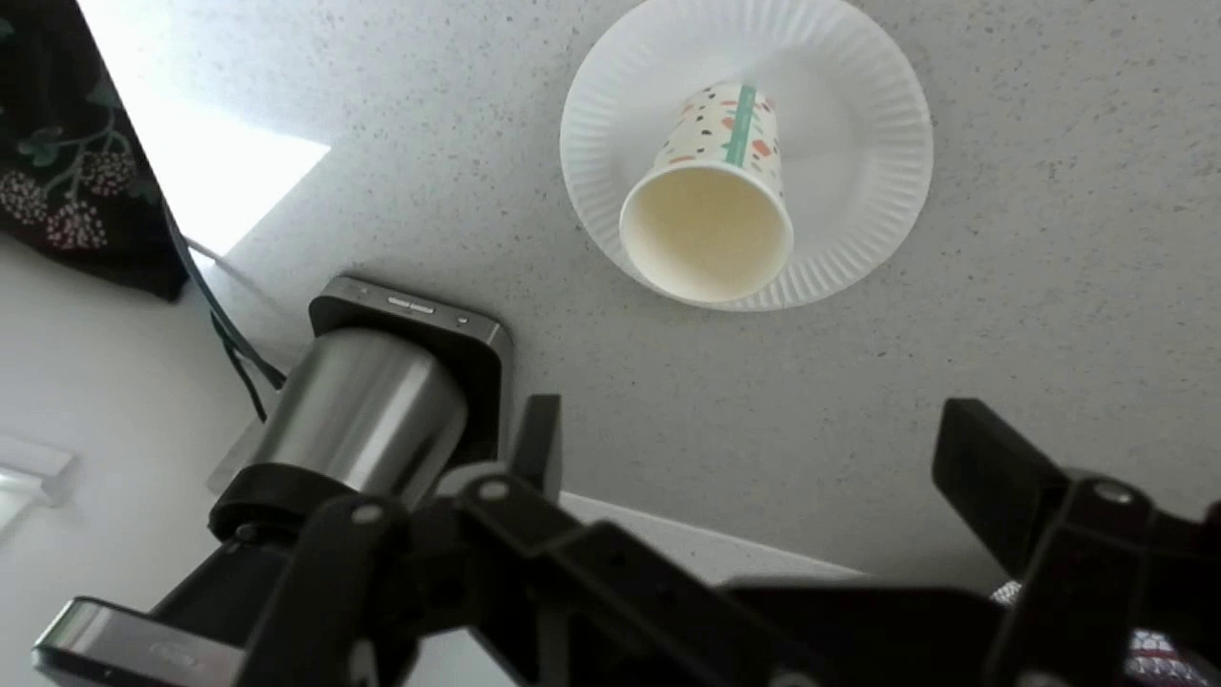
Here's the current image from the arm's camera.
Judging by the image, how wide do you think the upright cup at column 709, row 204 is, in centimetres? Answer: about 7.8 centimetres
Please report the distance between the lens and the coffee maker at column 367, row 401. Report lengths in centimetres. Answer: about 52.9 centimetres
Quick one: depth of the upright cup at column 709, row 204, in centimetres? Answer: about 33.2 centimetres
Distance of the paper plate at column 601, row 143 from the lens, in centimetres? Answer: about 43.3 centimetres
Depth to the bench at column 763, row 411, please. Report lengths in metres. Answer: about 0.579 metres
